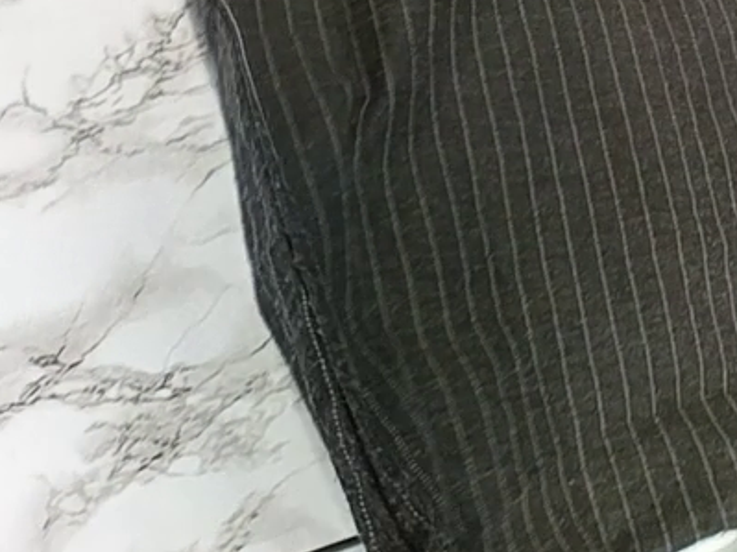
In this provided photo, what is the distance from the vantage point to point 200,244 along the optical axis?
23.3cm

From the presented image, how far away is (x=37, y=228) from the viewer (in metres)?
0.232

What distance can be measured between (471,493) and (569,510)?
0.038 metres

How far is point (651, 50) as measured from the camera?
24.0cm

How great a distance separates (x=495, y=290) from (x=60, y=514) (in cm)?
19.7

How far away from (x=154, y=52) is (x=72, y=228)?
3.11 inches

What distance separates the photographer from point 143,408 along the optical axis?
0.744 feet

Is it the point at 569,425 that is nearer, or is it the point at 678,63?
the point at 569,425

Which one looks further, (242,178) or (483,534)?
(242,178)

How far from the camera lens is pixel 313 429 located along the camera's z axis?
22.7 centimetres

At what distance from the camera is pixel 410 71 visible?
0.772 ft

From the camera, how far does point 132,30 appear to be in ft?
0.789

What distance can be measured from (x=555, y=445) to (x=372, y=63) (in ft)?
0.531

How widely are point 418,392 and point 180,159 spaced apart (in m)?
0.128

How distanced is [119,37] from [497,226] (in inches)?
6.96

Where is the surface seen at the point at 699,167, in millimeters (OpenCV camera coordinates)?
(139, -48, 235)

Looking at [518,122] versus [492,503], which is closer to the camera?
[492,503]

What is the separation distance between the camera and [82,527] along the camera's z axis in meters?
0.222

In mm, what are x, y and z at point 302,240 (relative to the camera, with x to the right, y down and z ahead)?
(-24, -13, 228)

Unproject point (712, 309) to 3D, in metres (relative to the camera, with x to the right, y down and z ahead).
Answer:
(0.140, 0.012, 0.228)

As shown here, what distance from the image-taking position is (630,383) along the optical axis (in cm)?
22.4
